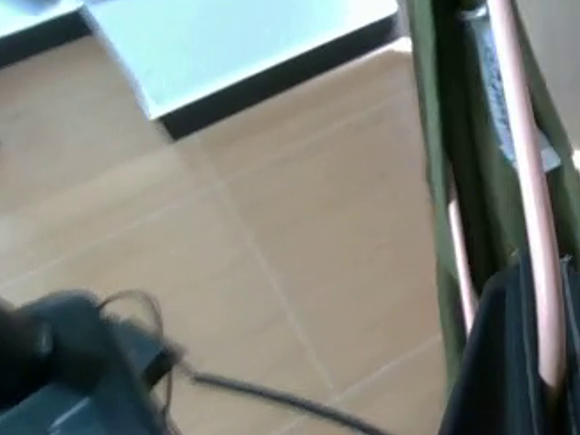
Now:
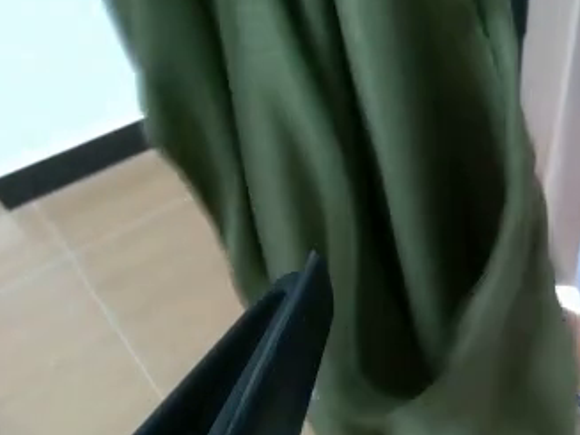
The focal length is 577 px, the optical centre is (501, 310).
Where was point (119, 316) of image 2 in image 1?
[257, 237]
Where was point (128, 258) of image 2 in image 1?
[266, 187]
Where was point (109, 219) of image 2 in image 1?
[251, 152]
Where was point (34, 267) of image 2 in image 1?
[192, 191]
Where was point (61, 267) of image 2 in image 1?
[212, 192]
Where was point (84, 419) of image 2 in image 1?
[226, 320]
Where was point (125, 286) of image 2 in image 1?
[262, 212]
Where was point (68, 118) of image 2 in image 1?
[222, 61]
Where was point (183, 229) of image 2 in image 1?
[312, 164]
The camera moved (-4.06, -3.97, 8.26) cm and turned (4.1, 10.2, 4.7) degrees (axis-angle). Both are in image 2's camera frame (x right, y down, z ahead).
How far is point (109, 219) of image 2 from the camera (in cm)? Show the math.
In image 1: (251, 152)
Lens distortion: too large to triangulate
Depth ≈ 147.7 cm
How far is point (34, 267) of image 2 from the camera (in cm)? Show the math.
In image 1: (192, 191)
Lens distortion: too large to triangulate
Depth ≈ 138.9 cm
